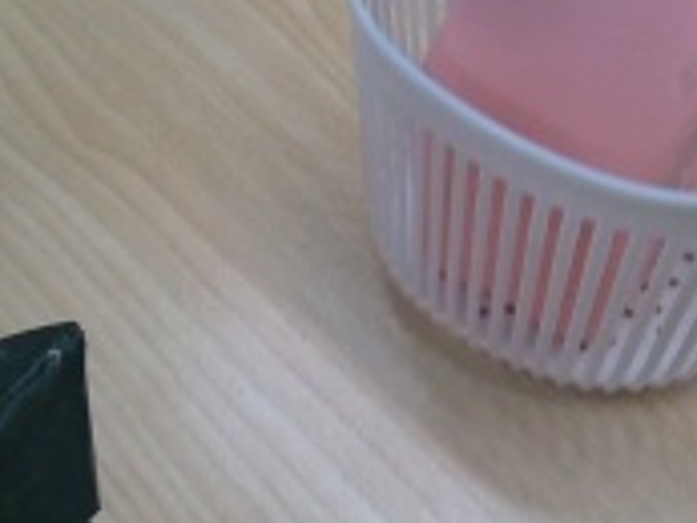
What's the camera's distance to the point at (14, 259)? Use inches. The camera is 11.6 inches from the point at (14, 259).
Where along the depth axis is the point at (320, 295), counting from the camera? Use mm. About 273 millimetres from the camera.
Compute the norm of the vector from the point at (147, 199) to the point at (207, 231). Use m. Best guess: 0.028 metres.
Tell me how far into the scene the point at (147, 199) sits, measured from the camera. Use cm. The depth is 30.7 centimetres.
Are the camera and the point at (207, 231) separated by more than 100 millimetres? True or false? true
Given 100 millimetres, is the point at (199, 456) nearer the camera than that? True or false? false
